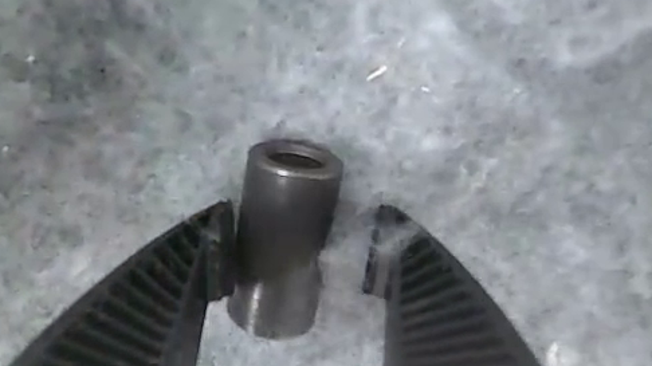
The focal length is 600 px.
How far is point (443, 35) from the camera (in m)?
0.119
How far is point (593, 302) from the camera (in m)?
0.130
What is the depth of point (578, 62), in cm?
11.8
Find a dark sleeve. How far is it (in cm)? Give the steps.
Location: (285, 200)
Opposite edges: (261, 336), (300, 140)
Apparent size = √((300 - 261)² + (336 - 140)²) = 200 px
Physical size ≈ 4.0 cm
Depth = focal length · physical size / apparent size = 600 · 4.0 / 200 = 12.0 cm
